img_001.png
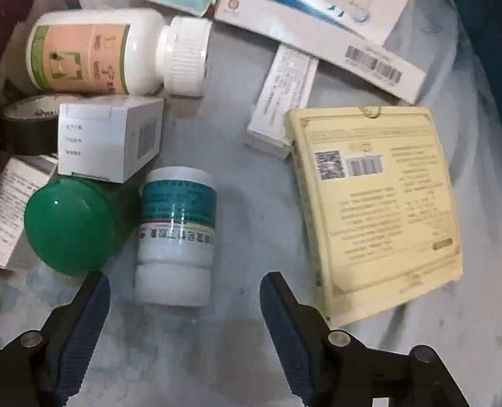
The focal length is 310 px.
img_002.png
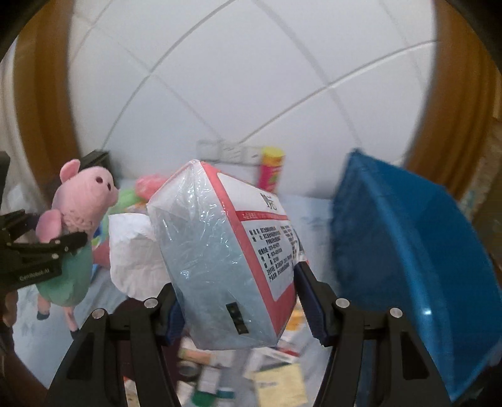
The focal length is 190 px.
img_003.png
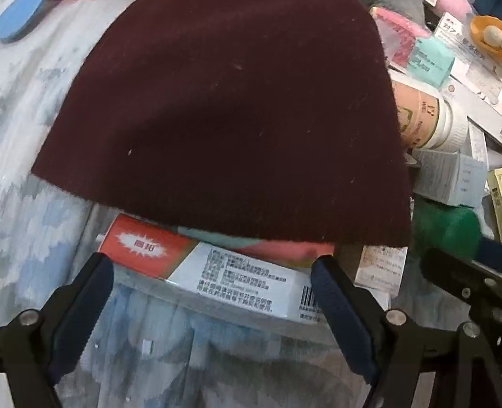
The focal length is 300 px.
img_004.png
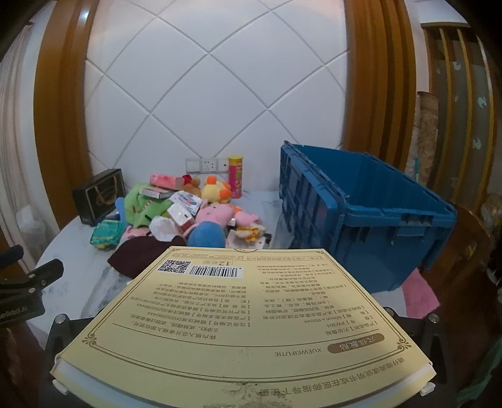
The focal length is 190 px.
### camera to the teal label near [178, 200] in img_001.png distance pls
4.9 inches

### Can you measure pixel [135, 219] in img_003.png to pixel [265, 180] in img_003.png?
2.3 inches

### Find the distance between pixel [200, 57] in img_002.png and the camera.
17.7 inches

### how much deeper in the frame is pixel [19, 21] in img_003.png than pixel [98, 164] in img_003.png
2.6 inches

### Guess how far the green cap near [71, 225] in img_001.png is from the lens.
3.9 inches

